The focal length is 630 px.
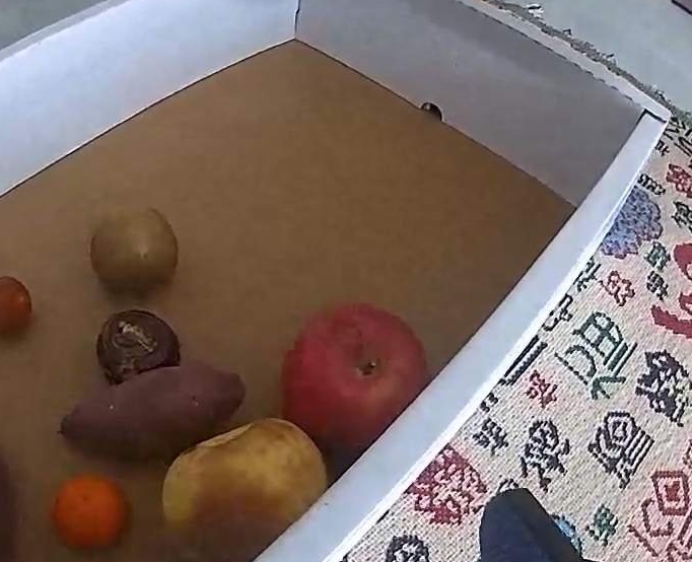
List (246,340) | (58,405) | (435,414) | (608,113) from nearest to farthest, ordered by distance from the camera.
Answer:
(435,414)
(58,405)
(246,340)
(608,113)

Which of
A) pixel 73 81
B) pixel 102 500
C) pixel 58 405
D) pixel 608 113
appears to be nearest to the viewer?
pixel 102 500

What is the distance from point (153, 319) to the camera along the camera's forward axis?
0.262 meters

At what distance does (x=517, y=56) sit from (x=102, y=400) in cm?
32.0

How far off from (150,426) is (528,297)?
15.1 cm

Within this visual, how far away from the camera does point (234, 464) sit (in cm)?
20.2

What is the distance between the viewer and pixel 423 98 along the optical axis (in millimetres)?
432

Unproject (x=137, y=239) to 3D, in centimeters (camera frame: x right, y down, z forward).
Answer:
(-9.8, -2.0, 28.3)

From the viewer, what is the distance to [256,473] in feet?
0.660

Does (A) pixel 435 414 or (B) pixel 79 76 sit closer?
(A) pixel 435 414

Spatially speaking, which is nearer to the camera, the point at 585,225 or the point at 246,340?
the point at 585,225

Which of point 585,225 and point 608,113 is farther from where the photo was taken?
point 608,113

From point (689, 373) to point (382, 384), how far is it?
20.0cm

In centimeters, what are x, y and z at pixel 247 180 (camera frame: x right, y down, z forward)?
(-5.4, -5.6, 34.0)

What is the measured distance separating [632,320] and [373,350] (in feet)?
0.592

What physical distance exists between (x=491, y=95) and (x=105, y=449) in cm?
32.4

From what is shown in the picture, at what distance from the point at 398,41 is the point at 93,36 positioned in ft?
0.692

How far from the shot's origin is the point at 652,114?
1.071ft

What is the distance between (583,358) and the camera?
0.306m

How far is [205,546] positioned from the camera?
0.201 metres

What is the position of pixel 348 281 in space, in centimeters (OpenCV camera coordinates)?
(0.1, 0.0, 30.7)

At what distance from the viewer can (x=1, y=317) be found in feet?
0.833

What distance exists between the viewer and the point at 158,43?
35.8 cm
